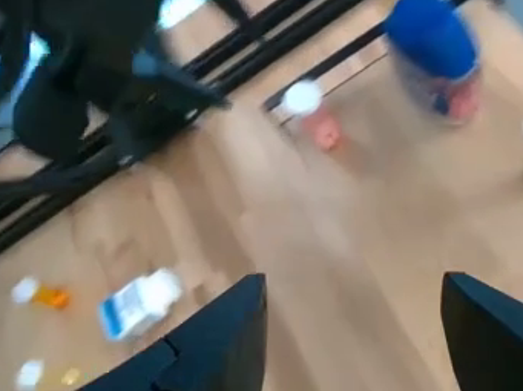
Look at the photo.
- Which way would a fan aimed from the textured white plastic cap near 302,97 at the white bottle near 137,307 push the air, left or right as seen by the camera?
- left
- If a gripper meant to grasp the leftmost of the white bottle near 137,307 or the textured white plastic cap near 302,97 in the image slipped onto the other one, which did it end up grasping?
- the textured white plastic cap
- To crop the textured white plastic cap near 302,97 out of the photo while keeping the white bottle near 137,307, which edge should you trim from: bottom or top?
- top
